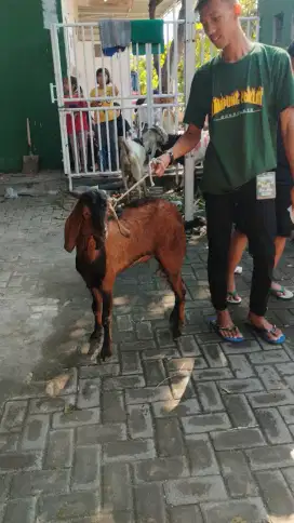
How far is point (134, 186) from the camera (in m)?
3.024
